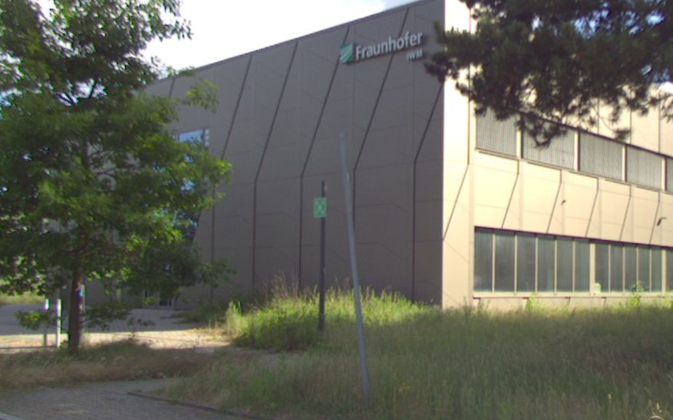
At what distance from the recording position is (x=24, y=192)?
12.6 meters

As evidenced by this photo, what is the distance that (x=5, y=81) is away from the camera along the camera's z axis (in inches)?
481

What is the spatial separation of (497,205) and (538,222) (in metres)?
2.52

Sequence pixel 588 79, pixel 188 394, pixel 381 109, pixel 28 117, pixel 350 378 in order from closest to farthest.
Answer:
pixel 350 378, pixel 188 394, pixel 588 79, pixel 28 117, pixel 381 109

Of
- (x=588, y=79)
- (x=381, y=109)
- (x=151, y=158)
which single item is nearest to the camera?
(x=588, y=79)

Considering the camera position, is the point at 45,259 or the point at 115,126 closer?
the point at 115,126

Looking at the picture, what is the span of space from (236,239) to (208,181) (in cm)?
1704

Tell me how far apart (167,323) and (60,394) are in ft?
56.7

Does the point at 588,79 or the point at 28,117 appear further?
the point at 28,117

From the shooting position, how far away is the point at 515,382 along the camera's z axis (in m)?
8.75

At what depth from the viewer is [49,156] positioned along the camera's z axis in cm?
1299

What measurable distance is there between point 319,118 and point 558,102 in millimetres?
18451

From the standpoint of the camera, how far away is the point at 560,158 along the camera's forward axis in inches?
1139

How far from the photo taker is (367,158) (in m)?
26.5

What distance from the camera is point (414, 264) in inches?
971

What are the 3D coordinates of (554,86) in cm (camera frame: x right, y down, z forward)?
(292, -161, 1052)

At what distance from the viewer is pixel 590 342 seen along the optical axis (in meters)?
15.4

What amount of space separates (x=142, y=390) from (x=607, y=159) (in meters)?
24.7

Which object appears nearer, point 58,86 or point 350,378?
point 350,378

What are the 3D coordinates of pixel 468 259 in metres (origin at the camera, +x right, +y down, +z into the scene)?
(4.13, 1.49, 24.51)

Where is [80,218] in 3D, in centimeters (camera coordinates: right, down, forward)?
(-359, 14, 1186)

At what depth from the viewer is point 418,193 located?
2469cm

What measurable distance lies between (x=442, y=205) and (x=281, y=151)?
8.23m
